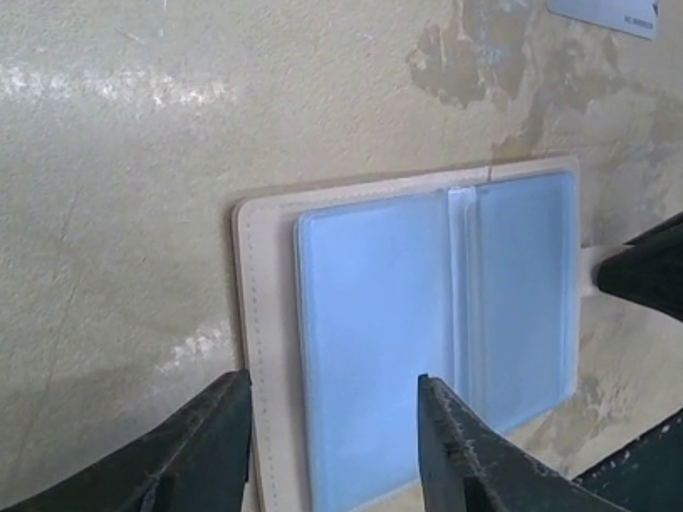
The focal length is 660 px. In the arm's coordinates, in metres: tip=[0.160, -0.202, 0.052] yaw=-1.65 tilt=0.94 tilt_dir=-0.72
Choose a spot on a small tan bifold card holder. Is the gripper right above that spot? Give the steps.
Small tan bifold card holder: at (265, 220)
Where the gripper would land: (240, 349)
Offset right in the picture: about 0.007 m
Offset up in the picture: about 0.036 m
Picture right, in the arm's axes = (cos(yaw), sin(yaw)) = (cos(-1.65), sin(-1.65)) = (-0.079, -0.997)
Picture up, in the arm's axes = (-sin(yaw), cos(yaw)) = (0.997, -0.079)
Move = offset right * picture right + offset up * picture up = 0.007 * (-0.079, -0.997) + 0.036 * (0.997, -0.079) = (0.035, -0.010) m
New position = tip + move = (0.160, -0.202) + (0.035, -0.010) = (0.195, -0.212) m
Length of the move = sqrt(0.035^2 + (-0.010)^2) = 0.036 m
Lined up (within 0.02 m)? 0.036 >= 0.02, so no
